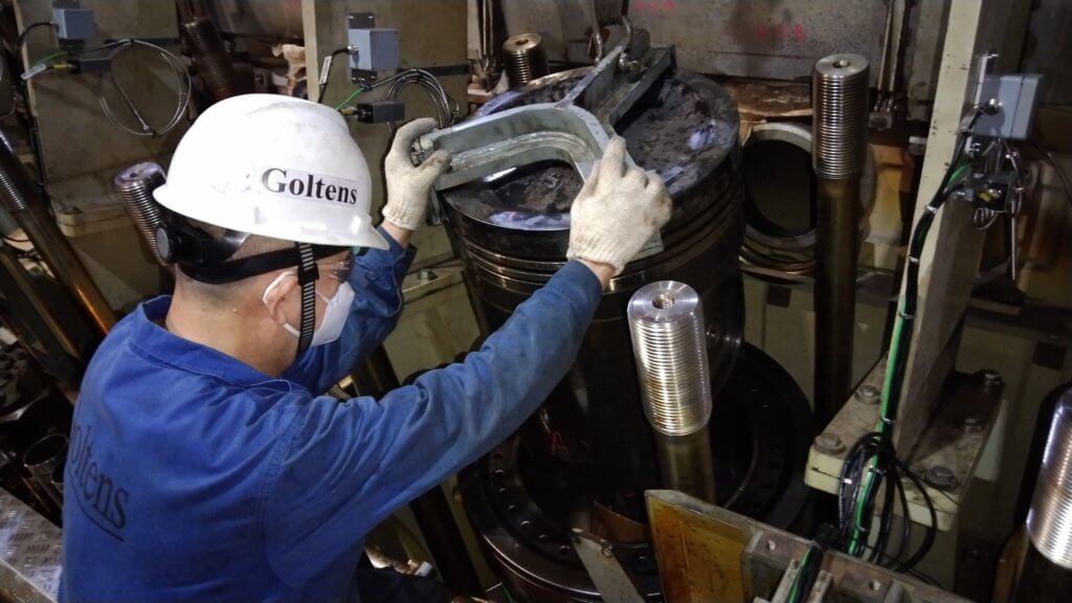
### Tell me if the white work glove at (617,210) is wider than 0.05 m.
Yes

### What distance separates the white hard hat at (273,172) from the white work glove at (617,210)? I need it in m.
0.426

### Find the depth of the white work glove at (617,210). I need it in m.
1.206

